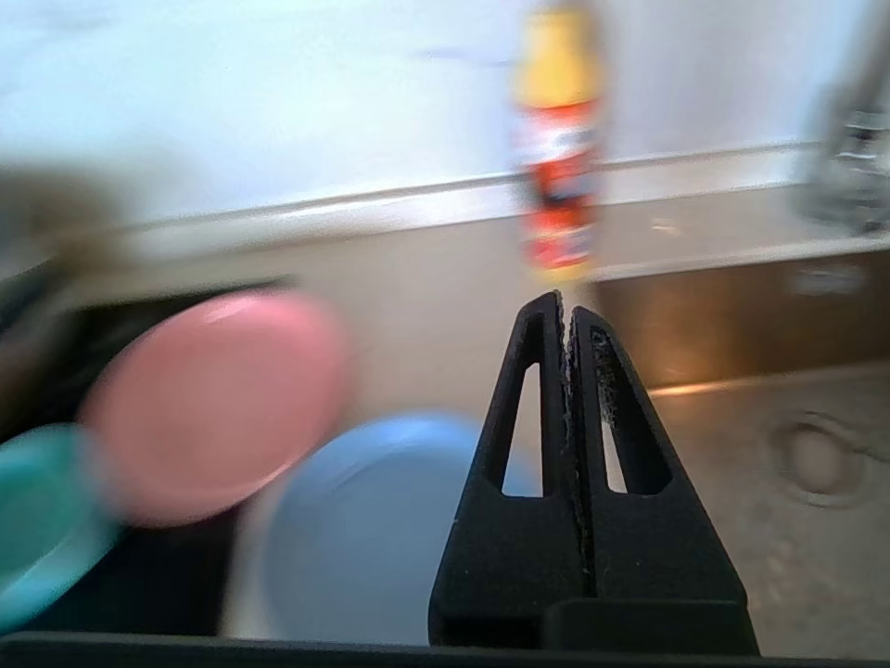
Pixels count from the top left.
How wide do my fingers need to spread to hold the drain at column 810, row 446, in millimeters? Around 103 mm across.
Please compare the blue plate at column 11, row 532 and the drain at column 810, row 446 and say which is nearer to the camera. The blue plate, I think.
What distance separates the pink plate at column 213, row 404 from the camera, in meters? The pink plate at column 213, row 404 sits about 0.51 m away.
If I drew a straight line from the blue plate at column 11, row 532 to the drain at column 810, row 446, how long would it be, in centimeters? Estimated: 74 cm.
